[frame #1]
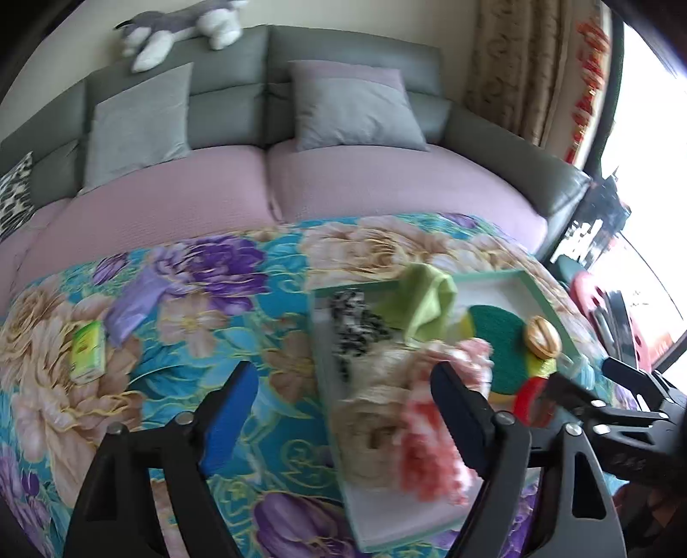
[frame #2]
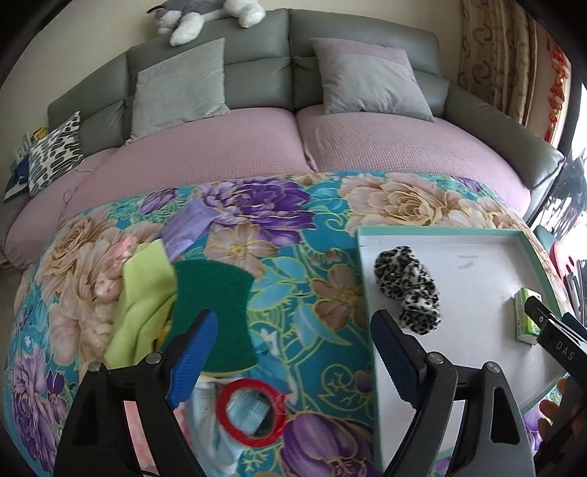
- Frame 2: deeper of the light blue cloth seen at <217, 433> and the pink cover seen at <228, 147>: The pink cover
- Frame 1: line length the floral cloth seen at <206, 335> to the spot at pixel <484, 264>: 0.37 m
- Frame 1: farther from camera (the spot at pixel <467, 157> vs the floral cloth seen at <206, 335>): The spot at pixel <467, 157>
